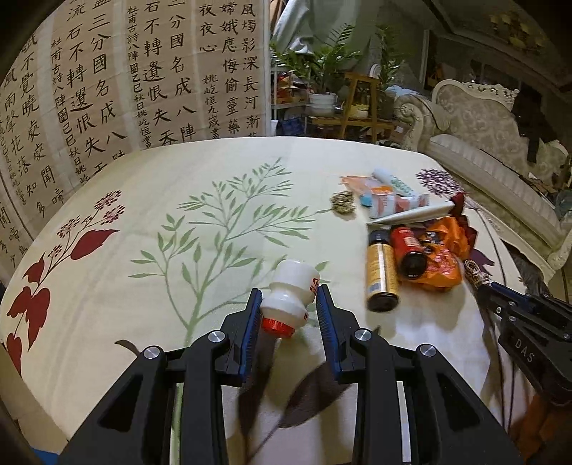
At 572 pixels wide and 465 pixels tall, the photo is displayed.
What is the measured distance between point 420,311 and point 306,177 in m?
0.21

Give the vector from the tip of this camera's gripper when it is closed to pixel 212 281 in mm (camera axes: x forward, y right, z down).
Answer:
(34, -60, -2)

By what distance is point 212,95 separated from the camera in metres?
0.72

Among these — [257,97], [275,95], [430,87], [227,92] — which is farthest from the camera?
[430,87]

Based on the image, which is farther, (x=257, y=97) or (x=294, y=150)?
(x=257, y=97)

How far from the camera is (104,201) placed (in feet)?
0.85

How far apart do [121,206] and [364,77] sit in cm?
121.7

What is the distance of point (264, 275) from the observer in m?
0.17

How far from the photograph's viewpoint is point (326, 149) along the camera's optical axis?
362mm

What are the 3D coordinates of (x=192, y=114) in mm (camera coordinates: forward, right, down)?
(721, -392, -510)

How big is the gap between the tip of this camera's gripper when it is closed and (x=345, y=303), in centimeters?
4.8

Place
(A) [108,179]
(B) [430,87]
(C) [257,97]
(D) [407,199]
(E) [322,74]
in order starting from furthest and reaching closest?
(B) [430,87], (E) [322,74], (C) [257,97], (A) [108,179], (D) [407,199]

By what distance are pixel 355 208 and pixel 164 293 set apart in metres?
0.21

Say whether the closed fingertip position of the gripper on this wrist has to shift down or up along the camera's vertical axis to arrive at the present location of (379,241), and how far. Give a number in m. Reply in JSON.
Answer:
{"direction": "up", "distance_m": 0.033}

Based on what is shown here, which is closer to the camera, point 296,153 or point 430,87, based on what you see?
point 296,153

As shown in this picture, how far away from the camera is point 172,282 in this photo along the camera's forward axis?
16.1 centimetres

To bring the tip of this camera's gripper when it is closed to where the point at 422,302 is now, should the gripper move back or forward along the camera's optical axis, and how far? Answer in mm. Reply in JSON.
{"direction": "forward", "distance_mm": 19}

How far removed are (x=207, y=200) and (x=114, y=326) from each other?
17.4 centimetres

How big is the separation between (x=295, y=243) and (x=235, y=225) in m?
0.06

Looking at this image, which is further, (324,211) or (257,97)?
(257,97)

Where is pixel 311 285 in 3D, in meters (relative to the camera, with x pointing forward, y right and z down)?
(0.111, 0.012, 0.023)

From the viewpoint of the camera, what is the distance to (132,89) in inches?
19.48

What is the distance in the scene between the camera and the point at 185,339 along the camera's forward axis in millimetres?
128

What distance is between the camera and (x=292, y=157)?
0.33m

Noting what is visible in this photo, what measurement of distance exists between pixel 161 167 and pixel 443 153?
158.4cm

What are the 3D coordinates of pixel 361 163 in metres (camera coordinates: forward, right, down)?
(0.325, 0.118, -0.124)

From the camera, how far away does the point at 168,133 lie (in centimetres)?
70.5
